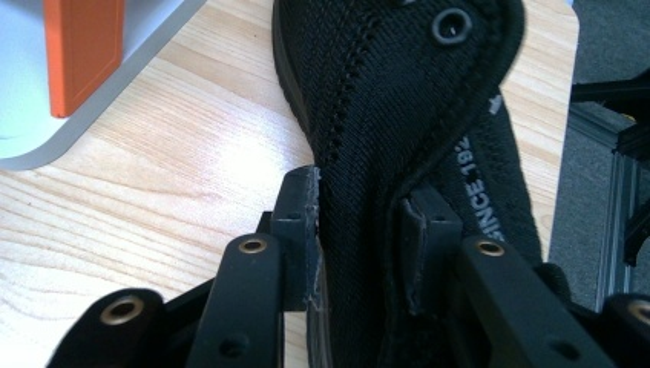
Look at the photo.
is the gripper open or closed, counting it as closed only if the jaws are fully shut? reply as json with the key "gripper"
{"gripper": "open"}

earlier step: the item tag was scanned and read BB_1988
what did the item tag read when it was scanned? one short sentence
the item tag read BB_1988.

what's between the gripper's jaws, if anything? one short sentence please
a black fabric shoe is between the jaws.

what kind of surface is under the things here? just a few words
a light wood-grain tabletop

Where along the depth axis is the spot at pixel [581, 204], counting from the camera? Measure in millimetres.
938

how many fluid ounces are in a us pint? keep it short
16 fluid ounces

